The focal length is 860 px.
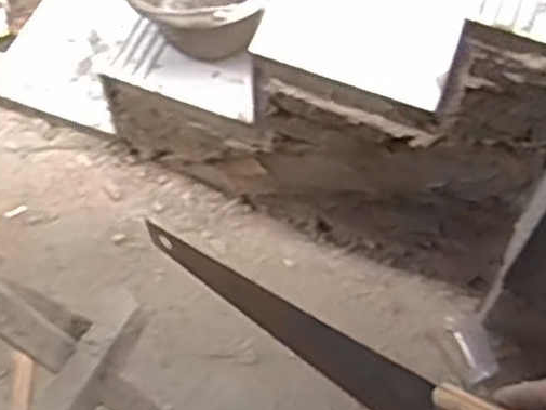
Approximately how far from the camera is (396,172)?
133.3 centimetres

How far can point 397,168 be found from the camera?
1.319 m

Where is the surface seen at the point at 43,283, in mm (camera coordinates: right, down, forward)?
(-401, 136, 1569)

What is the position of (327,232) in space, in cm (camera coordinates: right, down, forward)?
(10.0, 4.7, 156.4)

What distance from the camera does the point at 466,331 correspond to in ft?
4.801

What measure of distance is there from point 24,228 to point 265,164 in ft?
1.528

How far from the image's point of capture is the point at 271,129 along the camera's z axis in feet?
4.523

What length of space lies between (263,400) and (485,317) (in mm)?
398

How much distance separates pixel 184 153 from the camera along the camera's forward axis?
154.2 centimetres

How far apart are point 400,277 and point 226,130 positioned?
40.4 centimetres

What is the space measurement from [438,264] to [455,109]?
0.455 m

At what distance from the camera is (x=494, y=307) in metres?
1.425

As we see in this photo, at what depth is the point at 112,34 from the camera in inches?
67.42

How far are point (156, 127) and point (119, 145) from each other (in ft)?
0.442

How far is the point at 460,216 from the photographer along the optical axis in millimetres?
1380

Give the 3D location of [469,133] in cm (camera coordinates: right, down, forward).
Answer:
(27.2, -9.9, 116.7)

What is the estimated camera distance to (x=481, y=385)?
56.39 inches
